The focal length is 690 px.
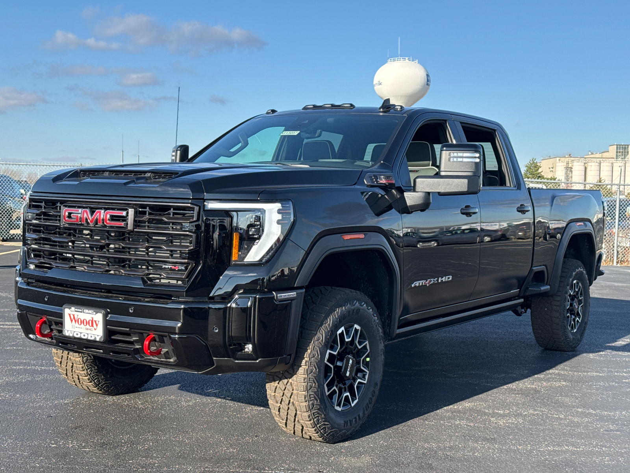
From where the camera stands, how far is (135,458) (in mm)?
3732

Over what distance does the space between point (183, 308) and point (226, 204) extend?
0.57 meters

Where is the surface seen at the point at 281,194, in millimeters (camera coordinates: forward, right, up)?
(3660, -178, 224)

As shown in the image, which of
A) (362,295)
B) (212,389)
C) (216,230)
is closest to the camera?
(216,230)

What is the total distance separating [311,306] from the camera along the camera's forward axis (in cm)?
388

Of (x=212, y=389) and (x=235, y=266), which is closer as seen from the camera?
(x=235, y=266)

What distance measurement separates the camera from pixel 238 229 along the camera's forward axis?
355 cm

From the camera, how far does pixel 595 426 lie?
14.6 ft

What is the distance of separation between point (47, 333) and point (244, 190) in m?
1.47

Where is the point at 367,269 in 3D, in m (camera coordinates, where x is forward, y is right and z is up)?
(4.45, 0.34, -0.21)

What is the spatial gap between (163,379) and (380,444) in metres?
2.10

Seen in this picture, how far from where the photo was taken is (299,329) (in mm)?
3814

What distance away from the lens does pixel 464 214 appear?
5031 mm

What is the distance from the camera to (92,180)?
151 inches

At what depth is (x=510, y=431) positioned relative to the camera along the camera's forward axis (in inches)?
169

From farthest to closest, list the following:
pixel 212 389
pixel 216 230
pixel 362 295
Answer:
pixel 212 389 > pixel 362 295 > pixel 216 230

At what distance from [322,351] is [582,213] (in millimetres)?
4061

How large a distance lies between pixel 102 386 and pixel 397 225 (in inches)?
91.6

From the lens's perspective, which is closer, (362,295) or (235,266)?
(235,266)

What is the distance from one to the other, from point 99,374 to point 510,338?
14.8ft

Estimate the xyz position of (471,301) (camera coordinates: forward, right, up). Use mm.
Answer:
(5340, 1207, -504)

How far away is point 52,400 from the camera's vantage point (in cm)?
473

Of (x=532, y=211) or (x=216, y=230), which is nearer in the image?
(x=216, y=230)
